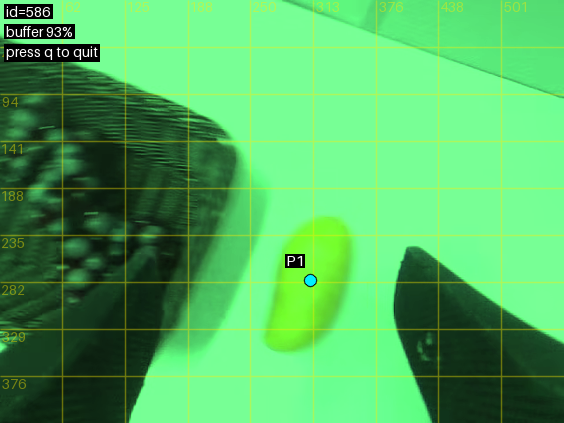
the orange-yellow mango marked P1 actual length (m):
0.112
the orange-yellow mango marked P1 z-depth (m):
0.344
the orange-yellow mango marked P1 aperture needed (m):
0.060
